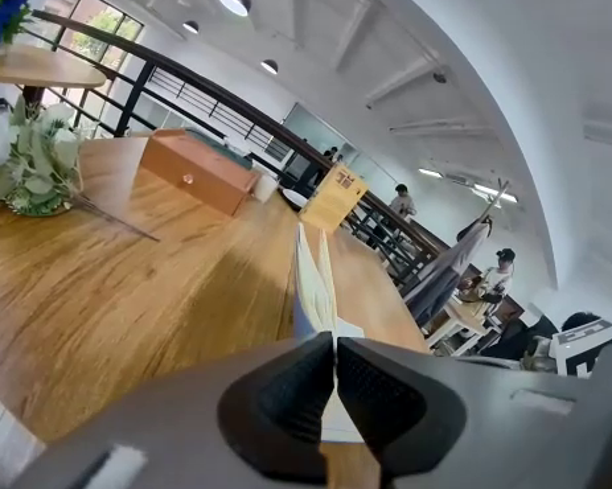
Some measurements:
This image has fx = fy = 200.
<question>I wonder if the surface at <475, 167> is further away from the camera than the surface at <169, 257>. Write 1 for yes and 0 for no.</question>
<answer>1</answer>
<question>Quick check: how far is the surface at <475, 167> from the surface at <372, 150>? I need it in feet.</question>
<answer>10</answer>
<question>At what distance from the camera does the surface at <372, 150> appear? I need it in feet.</question>
<answer>18</answer>
<question>Find the depth of the surface at <204, 86>. I need it in feet.</question>
<answer>3</answer>
<question>What's the camera depth reading for the surface at <406, 107>? I need it in feet.</question>
<answer>13</answer>
